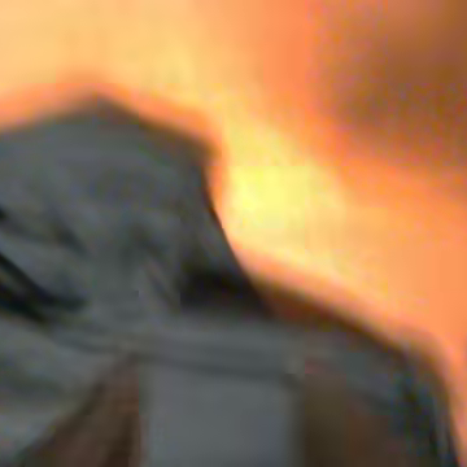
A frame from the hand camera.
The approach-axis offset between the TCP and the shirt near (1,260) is 15.1 cm.
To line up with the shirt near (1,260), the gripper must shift left.
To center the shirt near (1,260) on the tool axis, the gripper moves 13.2 cm left and 5.0 cm down.
